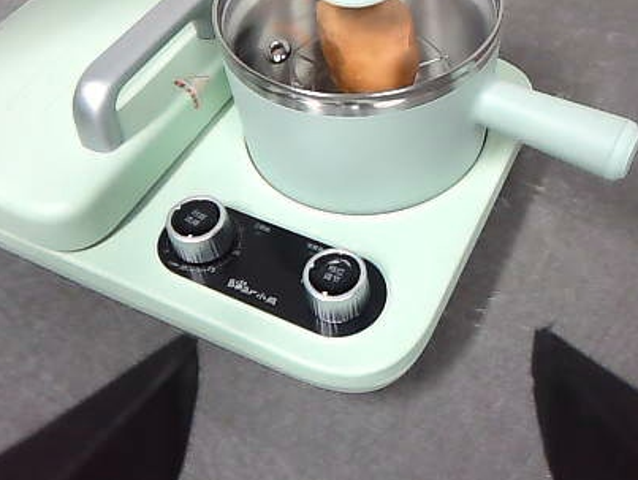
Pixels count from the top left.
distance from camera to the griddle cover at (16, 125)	42.8cm
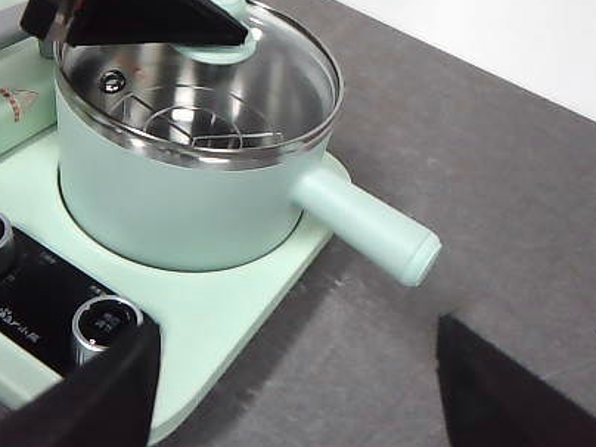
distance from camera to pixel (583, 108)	70.0cm
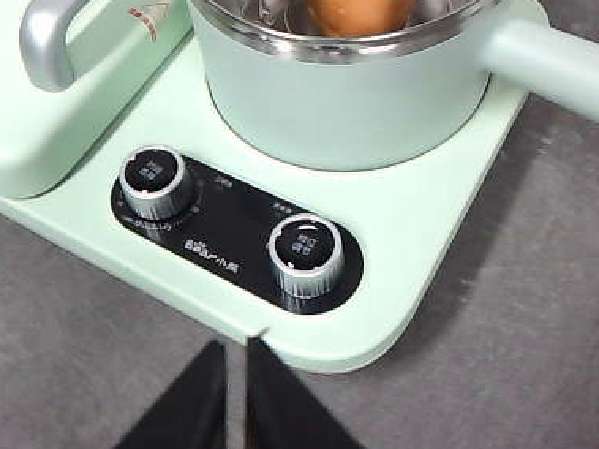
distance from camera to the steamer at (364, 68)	29.4cm
